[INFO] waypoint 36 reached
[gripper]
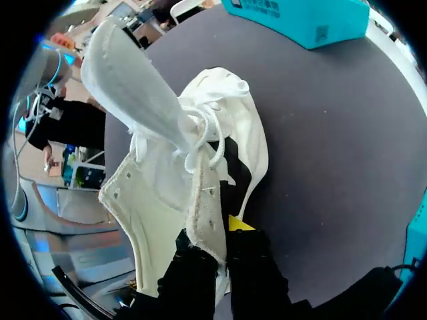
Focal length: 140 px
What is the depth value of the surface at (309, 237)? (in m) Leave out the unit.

0.142

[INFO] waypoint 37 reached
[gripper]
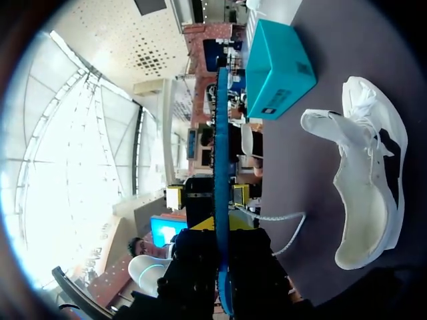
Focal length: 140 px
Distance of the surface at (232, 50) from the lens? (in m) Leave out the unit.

4.874

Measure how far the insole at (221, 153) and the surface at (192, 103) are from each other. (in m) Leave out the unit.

7.374

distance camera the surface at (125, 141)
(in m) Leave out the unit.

6.225

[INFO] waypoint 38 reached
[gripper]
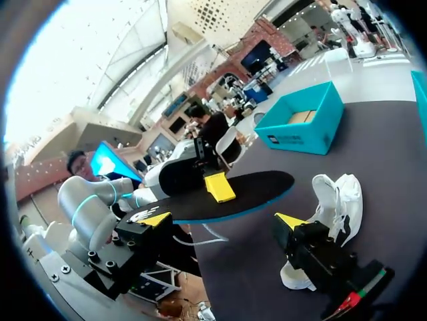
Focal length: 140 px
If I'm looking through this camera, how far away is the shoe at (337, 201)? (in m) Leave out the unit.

0.152

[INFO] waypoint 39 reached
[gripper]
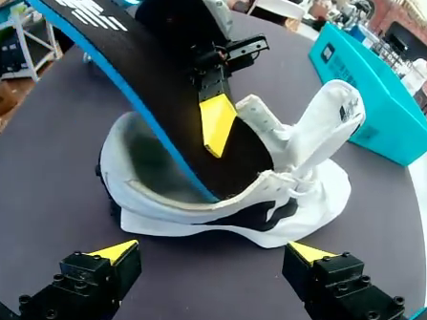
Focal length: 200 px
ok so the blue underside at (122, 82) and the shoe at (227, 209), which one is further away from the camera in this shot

shoe

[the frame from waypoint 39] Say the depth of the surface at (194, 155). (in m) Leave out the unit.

0.112

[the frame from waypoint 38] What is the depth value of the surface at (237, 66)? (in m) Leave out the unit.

5.339

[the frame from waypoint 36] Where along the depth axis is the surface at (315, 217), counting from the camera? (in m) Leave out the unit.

0.144

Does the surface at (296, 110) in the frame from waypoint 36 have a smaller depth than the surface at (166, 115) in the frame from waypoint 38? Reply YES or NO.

YES

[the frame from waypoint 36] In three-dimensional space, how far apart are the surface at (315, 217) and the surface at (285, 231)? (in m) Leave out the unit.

0.044

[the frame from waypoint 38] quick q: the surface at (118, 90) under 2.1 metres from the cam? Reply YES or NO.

NO

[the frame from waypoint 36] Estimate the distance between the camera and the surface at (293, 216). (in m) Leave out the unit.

0.156

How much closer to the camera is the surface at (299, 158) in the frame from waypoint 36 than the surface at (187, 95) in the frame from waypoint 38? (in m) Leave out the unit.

6.117

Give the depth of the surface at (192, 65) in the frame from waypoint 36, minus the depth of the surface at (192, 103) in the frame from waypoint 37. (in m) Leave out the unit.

-6.315

